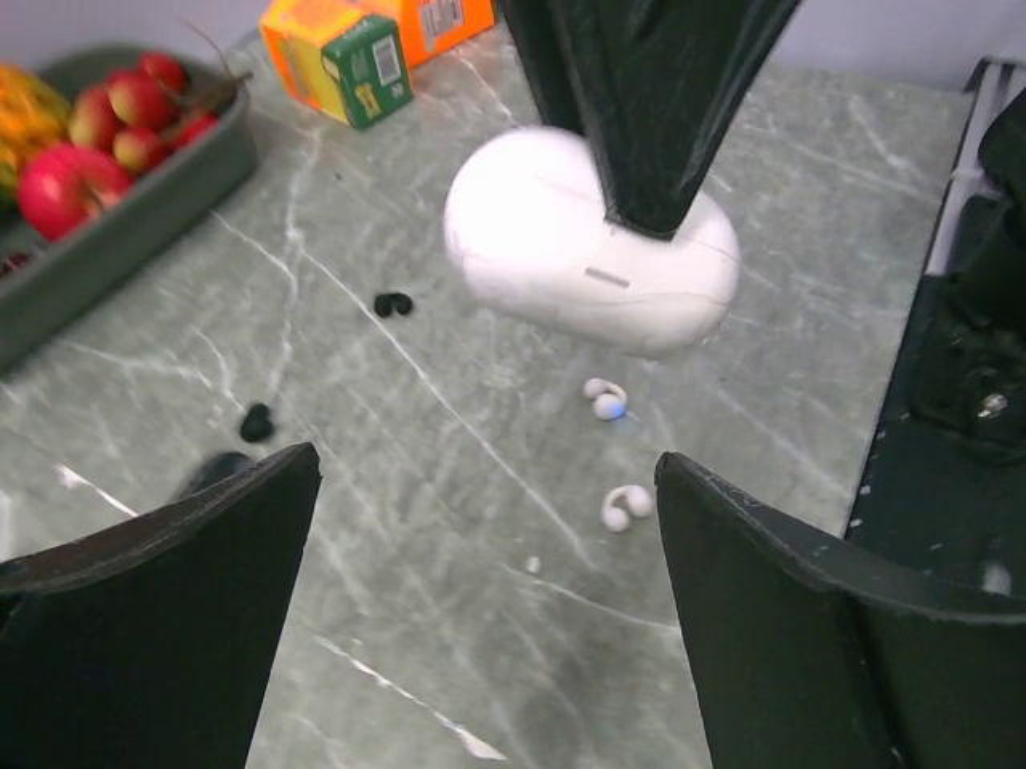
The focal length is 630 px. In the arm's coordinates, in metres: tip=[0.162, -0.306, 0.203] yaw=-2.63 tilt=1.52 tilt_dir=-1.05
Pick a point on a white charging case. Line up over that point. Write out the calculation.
White charging case: at (561, 241)
Spot straight below the gripper: (529, 660)
Gap right in the image ≈ 0.020 m
Gap up in the image ≈ 0.021 m
Image right, in the arm's axes = (cos(yaw), sin(yaw)) = (cos(-2.63), sin(-2.63)) = (-0.872, -0.490)
Image up, in the arm's axes = (-sin(yaw), cos(yaw)) = (0.490, -0.872)
Move = gap right · image right + gap up · image up = 0.020 · (-0.872, -0.490) + 0.021 · (0.490, -0.872) = (-0.007, -0.028) m
Target = tip + move = (0.162, -0.306) + (-0.007, -0.028) = (0.155, -0.334) m
Length of the move = √((-0.007)² + (-0.028)²) = 0.029 m
Lined up before moving (within 0.02 m)? 0.029 ≥ 0.02, so no
